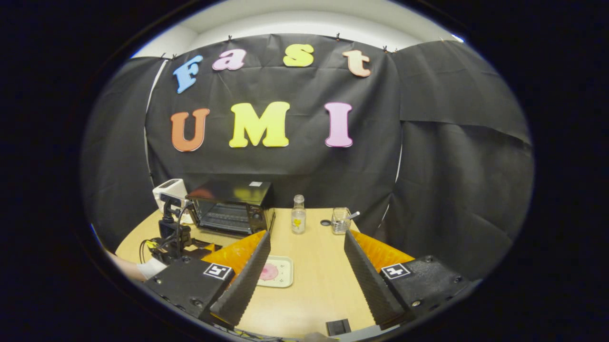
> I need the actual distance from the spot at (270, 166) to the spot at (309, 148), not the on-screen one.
24.0 centimeters
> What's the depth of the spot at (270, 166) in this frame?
83.4 centimeters
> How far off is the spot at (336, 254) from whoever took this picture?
48.7 centimeters
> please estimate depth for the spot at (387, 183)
90.2 centimeters
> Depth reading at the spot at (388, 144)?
84.0 centimeters
